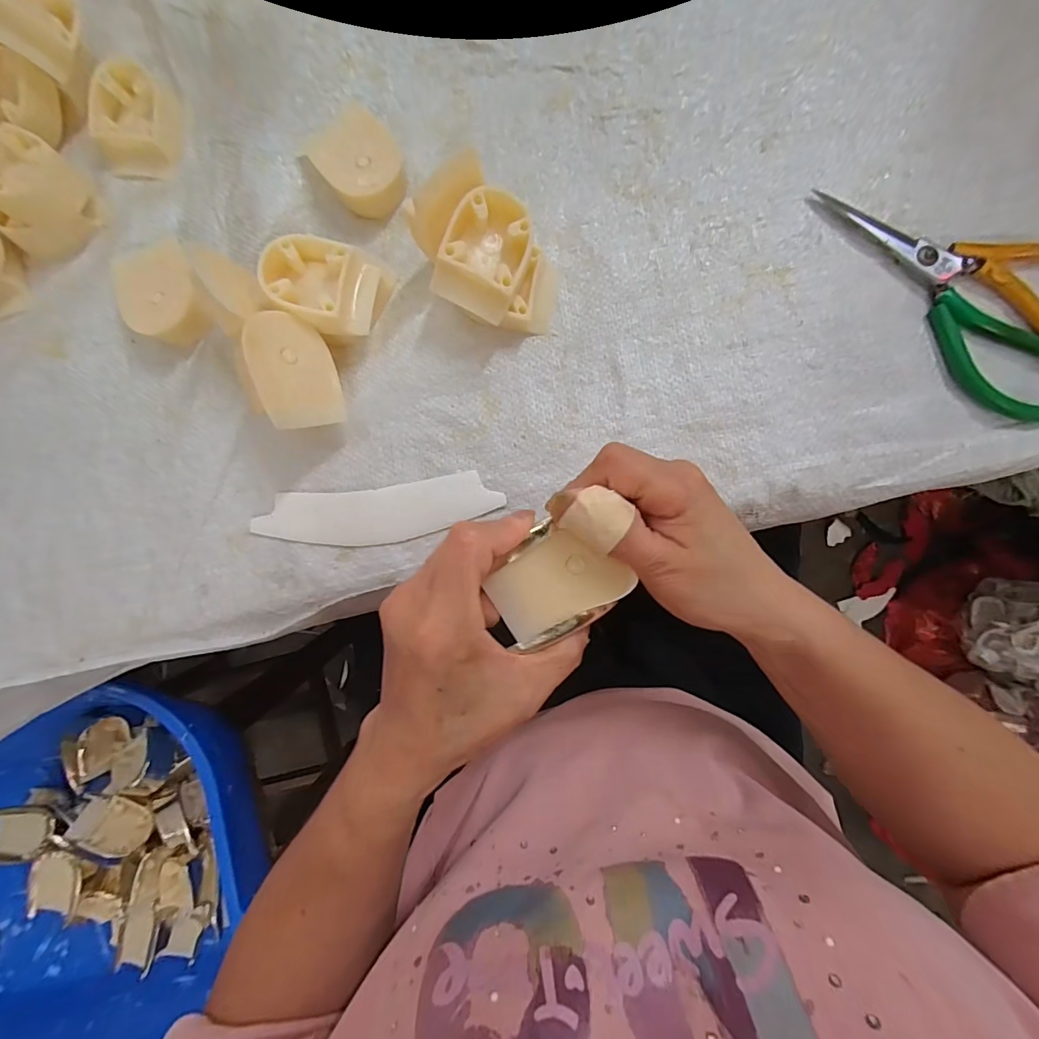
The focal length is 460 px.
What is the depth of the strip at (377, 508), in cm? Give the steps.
Endpoints: (248, 529), (506, 499)
Physical span: about 16.3 cm
Span in pixels = sqrt((506 - 248)^2 + (529 - 499)^2) = 260 px
Distance = focal length * physical span / span in pixels = 460 * 16.3 / 260 = 28.8 cm
